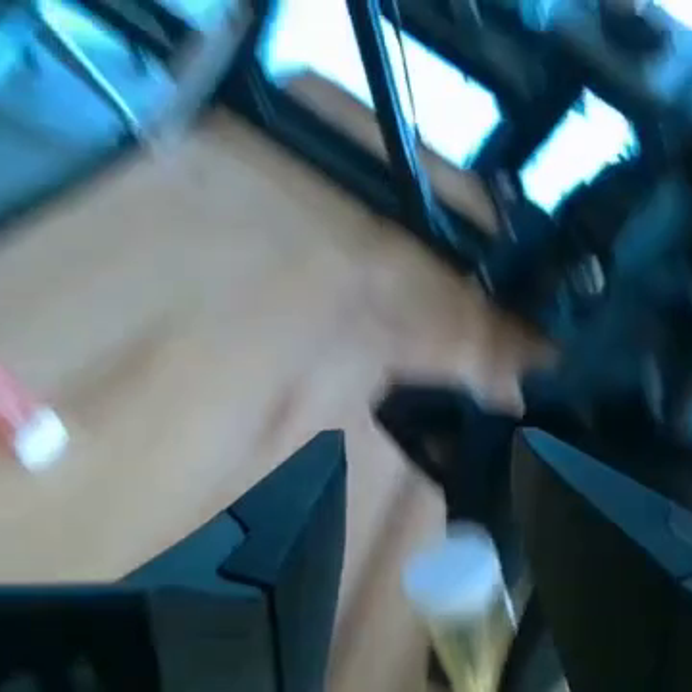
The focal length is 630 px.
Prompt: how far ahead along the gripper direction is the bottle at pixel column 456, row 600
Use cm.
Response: 3.1

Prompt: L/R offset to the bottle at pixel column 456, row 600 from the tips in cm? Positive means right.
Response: 0.9

